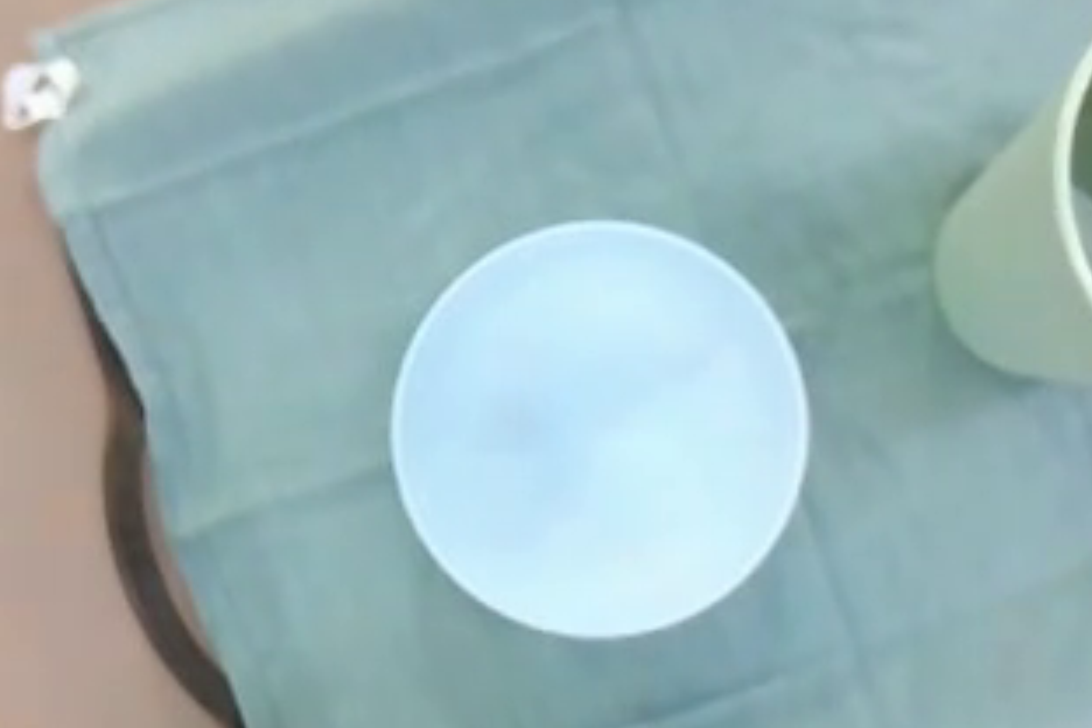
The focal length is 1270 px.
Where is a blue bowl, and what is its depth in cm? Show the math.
Position in the image: (596, 425)
Edge pixels: (600, 222), (600, 638)
Span in the image = 638 - 222 = 416 px
Physical span ≈ 11.7 cm
Distance from the camera = focal length × physical span / span in the image = 1270 × 11.7 / 416 = 35.7 cm
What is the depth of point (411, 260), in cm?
38.6
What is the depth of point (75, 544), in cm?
40.2
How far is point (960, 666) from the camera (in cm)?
38.5
